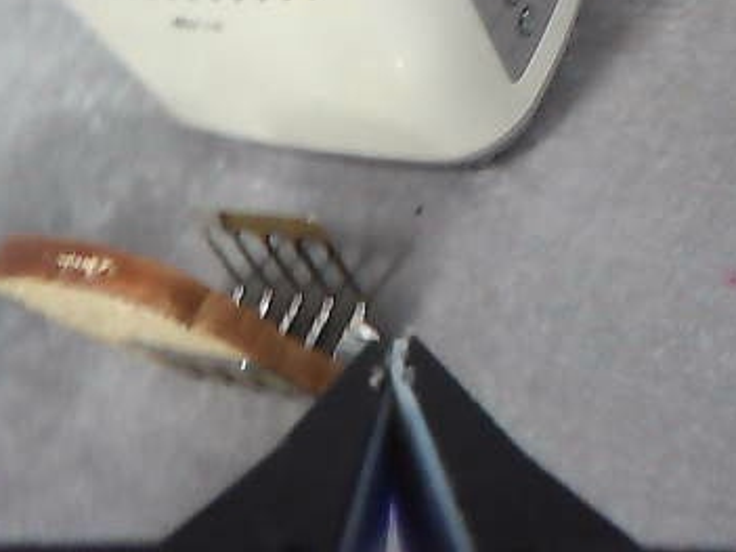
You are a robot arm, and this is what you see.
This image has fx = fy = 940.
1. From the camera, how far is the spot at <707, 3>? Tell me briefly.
Estimated at 47.0 centimetres.
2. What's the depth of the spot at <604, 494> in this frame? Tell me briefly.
Looks like 37.6 centimetres.
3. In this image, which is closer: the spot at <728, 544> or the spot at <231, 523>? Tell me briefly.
Going with the spot at <231, 523>.
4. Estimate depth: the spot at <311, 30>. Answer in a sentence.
It's about 39.9 centimetres away.
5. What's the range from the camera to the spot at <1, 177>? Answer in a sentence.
It's roughly 64.8 centimetres from the lens.
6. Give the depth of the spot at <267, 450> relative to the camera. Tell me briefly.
45.2 centimetres from the camera.
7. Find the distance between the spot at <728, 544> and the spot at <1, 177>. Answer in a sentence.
I get 50.9 centimetres.
